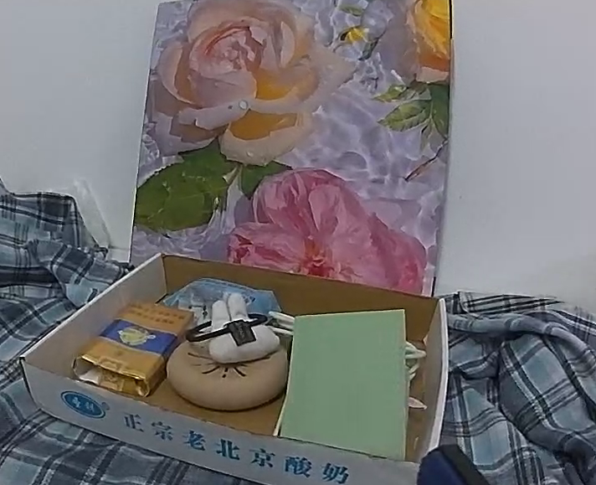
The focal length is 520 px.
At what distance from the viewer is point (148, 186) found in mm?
501

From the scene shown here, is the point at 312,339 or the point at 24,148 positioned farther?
the point at 24,148

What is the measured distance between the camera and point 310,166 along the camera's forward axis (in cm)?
45.6

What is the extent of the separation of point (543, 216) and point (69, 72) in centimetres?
57.2

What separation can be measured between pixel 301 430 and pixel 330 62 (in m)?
0.32

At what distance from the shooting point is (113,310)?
1.193 feet

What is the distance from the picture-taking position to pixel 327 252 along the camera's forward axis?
0.45m

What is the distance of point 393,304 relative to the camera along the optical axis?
0.39m

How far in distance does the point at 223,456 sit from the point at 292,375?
6.8 centimetres

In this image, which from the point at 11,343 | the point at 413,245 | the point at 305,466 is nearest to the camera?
the point at 305,466

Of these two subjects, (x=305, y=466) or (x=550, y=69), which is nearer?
(x=305, y=466)

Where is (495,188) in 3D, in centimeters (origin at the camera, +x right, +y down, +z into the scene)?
(20.7, -5.8, 50.6)

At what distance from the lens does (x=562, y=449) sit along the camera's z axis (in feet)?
0.85

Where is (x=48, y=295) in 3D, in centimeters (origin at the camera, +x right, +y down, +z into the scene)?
(-23.9, 4.9, 45.4)

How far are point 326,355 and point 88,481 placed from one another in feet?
0.50

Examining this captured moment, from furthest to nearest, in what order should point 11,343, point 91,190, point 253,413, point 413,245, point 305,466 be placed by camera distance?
point 91,190 > point 413,245 > point 11,343 > point 253,413 > point 305,466

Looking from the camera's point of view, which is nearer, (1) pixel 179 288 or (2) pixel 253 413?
(2) pixel 253 413

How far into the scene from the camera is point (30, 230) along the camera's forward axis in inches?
19.32

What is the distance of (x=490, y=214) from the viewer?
0.52m

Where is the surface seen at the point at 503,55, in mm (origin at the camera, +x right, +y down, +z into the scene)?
(213, -188, 468)

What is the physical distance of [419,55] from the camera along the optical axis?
0.43 meters

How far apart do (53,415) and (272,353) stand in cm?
14.9

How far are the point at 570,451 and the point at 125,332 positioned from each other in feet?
1.00
